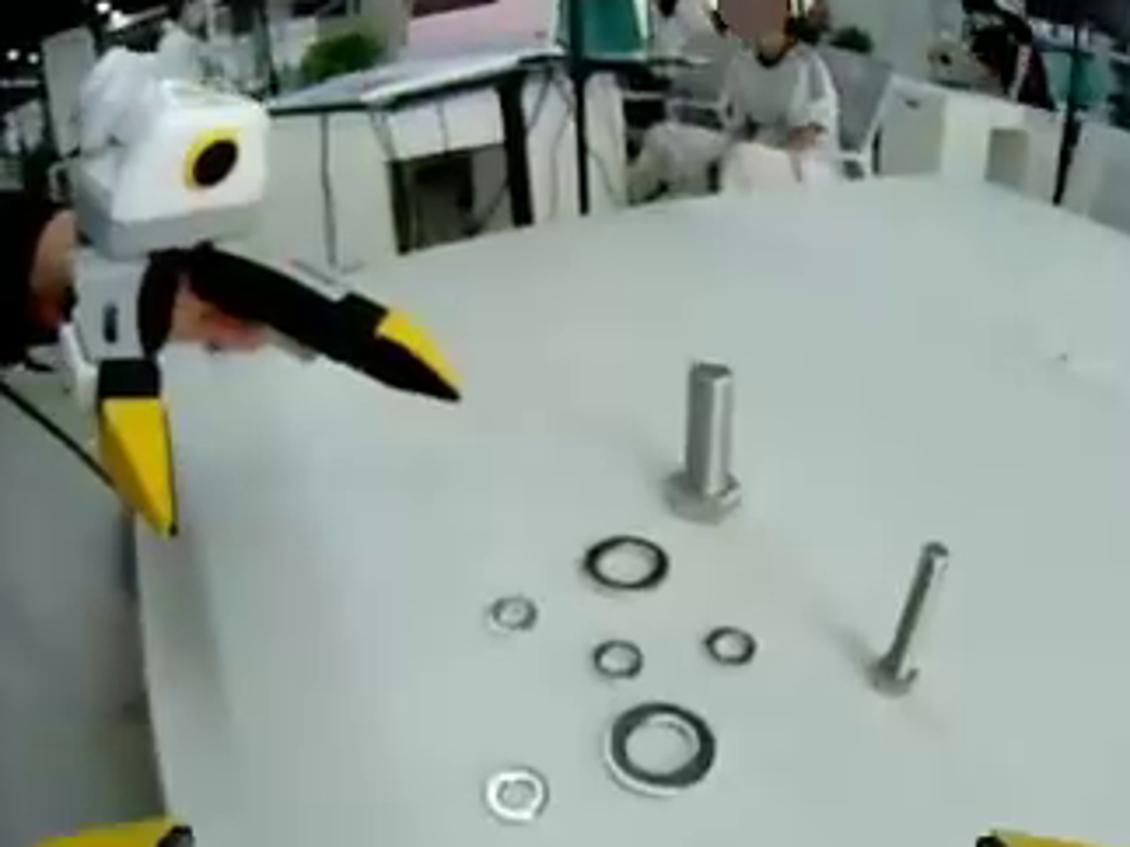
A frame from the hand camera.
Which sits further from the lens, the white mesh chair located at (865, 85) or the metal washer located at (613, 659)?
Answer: The white mesh chair.
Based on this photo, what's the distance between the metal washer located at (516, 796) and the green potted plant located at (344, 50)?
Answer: ~342.7 centimeters.
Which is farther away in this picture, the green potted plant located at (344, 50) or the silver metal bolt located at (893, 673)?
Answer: The green potted plant.
